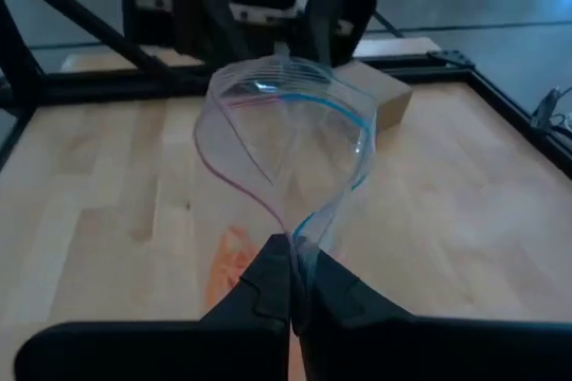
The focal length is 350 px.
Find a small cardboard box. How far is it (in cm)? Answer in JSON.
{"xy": [392, 93], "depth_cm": 47.3}
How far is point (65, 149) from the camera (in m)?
0.470
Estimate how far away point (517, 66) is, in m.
2.281
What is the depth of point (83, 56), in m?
0.663
